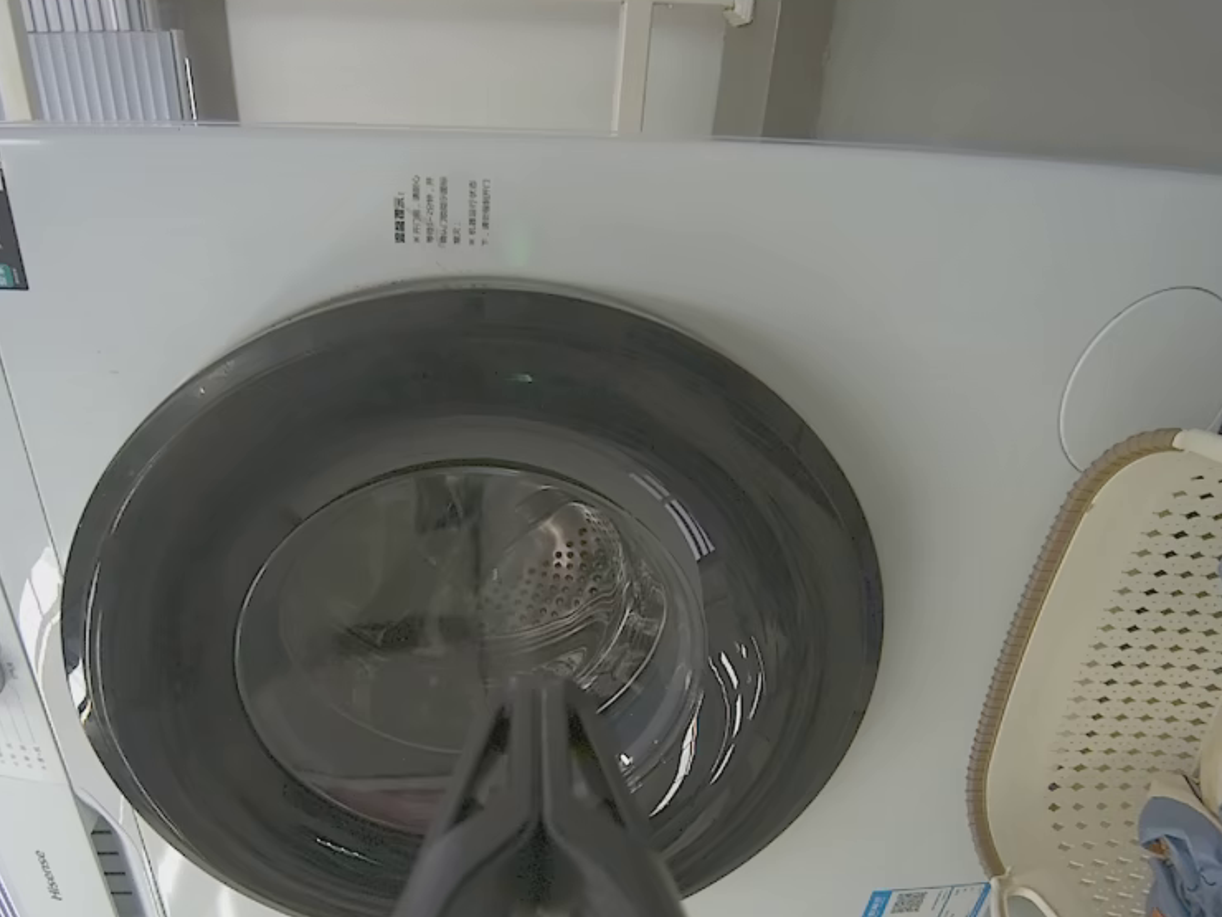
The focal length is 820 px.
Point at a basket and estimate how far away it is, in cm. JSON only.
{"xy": [1128, 641], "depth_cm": 46.2}
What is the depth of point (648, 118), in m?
1.098
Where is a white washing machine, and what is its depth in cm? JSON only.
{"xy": [342, 423], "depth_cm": 38.8}
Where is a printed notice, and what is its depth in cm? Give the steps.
Location: (445, 200)
Endpoints: (388, 211), (492, 211)
Span in pixels = 492 − 388 = 104 px
Actual span ≈ 4.7 cm
Distance = focal length × actual span ÷ span in pixels = 820 × 4.7 ÷ 104 = 37.1 cm
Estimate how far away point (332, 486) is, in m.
0.419
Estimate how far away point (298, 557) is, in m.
0.461
